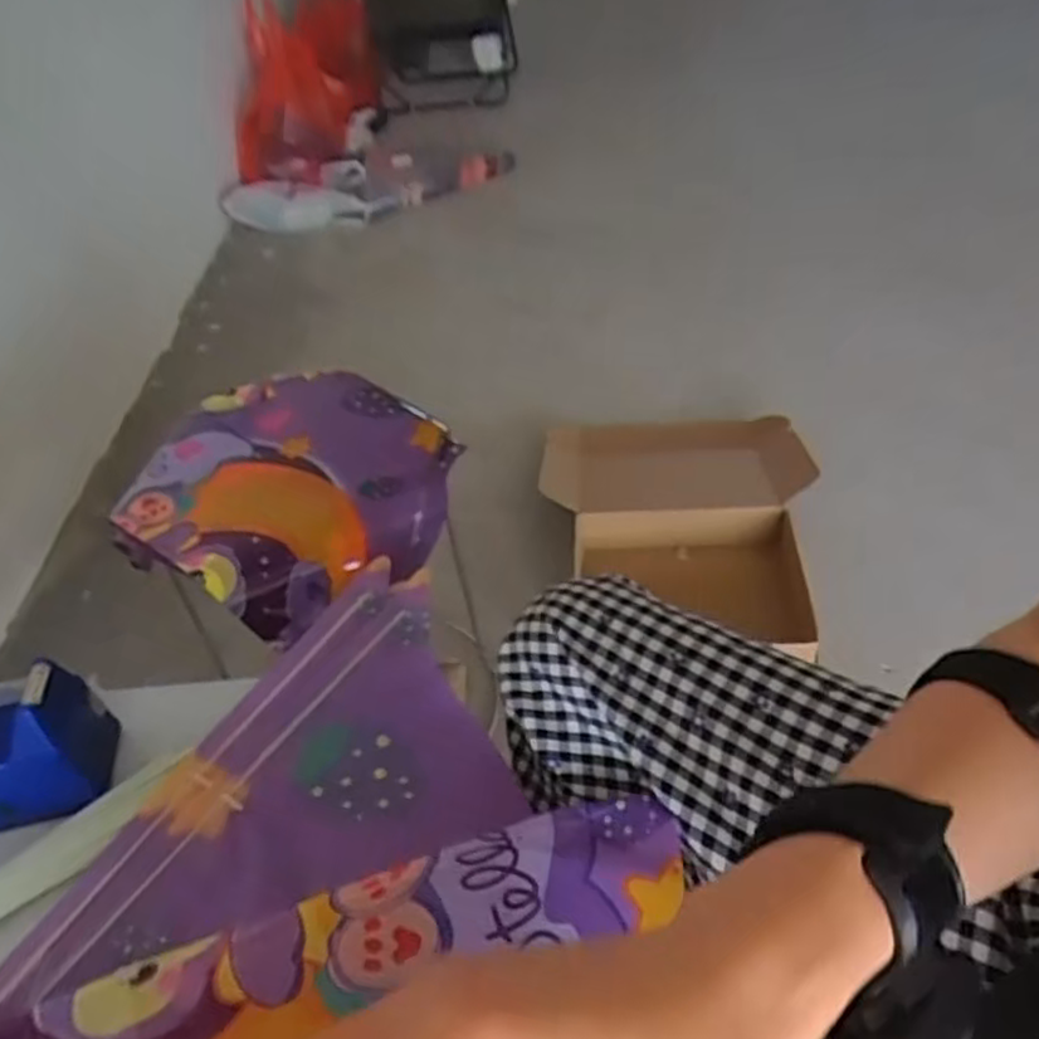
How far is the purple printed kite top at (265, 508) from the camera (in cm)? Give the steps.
Endpoints: (179, 428), (420, 569)
Real size: about 29.3 cm
Size in pixels = sqrt((420 - 179)^2 + (569 - 428)^2) = 279 px
Focal length: about 840 px
Distance from the camera = focal length * real size / size in pixels = 840 * 29.3 / 279 = 88.2 cm
